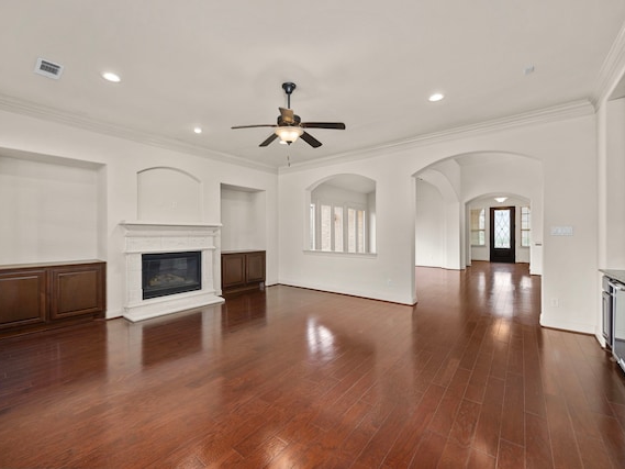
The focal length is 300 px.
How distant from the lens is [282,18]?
2326 mm

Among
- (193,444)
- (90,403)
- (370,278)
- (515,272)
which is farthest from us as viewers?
(515,272)

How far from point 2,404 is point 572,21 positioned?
5476 millimetres

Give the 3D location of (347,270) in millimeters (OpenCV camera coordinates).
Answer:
(731, 771, 6337)

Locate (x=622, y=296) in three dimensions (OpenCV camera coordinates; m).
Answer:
(2.91, 0.58, 2.91)

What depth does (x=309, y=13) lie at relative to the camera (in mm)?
2288

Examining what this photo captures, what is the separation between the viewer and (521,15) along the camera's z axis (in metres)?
2.39

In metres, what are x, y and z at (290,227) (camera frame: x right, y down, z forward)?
(-0.56, -0.16, 7.30)

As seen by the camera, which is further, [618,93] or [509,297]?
[509,297]

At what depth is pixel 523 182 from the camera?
9.15 meters

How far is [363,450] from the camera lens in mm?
1850

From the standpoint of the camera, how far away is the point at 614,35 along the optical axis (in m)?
2.66

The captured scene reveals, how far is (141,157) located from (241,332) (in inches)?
135

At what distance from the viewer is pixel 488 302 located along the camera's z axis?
18.6 ft

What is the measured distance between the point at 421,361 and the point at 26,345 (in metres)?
4.59

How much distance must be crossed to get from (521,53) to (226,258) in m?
5.51

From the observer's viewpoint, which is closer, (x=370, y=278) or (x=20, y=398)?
(x=20, y=398)

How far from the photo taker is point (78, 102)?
146 inches

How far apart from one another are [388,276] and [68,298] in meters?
5.20

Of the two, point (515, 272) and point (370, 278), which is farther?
point (515, 272)

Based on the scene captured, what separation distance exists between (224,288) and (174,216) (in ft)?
5.83

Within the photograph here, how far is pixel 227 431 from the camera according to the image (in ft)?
6.58

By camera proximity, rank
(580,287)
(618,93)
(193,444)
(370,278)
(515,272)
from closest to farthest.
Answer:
(193,444)
(618,93)
(580,287)
(370,278)
(515,272)
